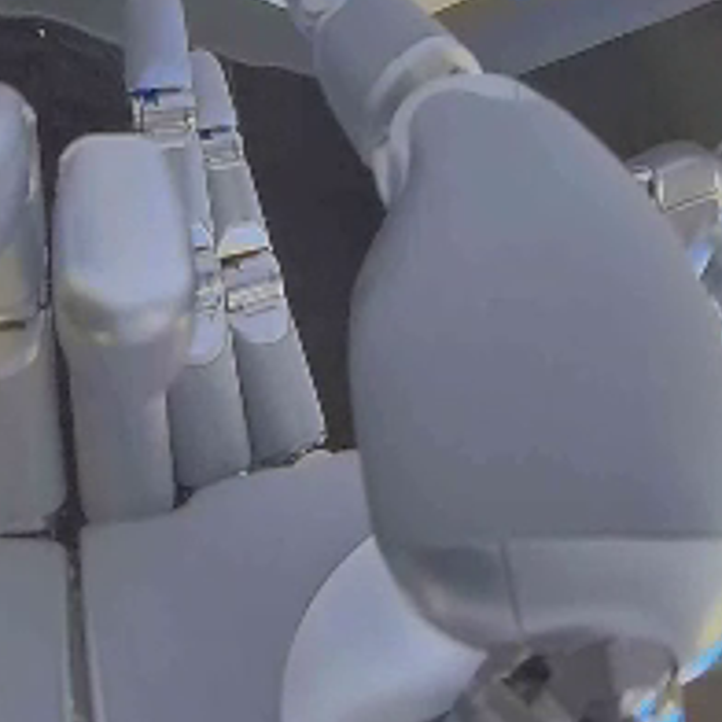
Say the depth of point x=16, y=38. (Unit: m) Round it. 0.51
Looking at this photo, what's the depth of point x=237, y=9? (Unit: m) Round it. 0.21
Which of point x=233, y=1 and point x=303, y=208 is at the greater distance from the camera? point x=303, y=208
How much distance separates the camera from point x=716, y=263? (Unit: m) Round it. 0.25
Tell me the distance from the camera to point x=517, y=12. (Unit: m) Round it. 0.33
Estimate the distance from the camera to point x=484, y=27. (Unit: m) Round it. 0.35
What is the Euclidean distance between point x=484, y=27 and point x=303, y=208? (Unit: m) Round it. 0.57
